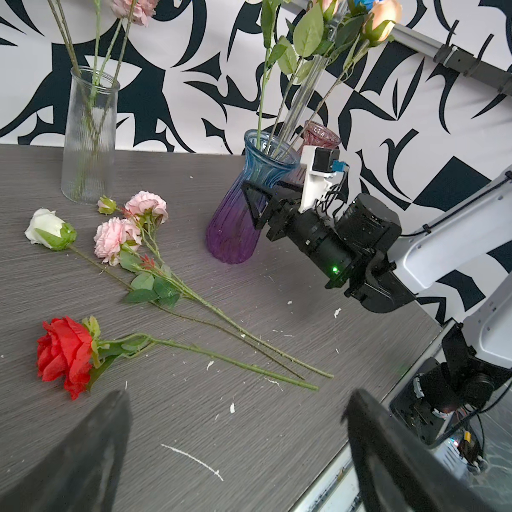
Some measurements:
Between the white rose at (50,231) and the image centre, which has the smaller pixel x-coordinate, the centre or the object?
the object

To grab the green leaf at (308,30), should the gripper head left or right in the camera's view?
right

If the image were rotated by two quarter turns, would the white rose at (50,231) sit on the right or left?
right

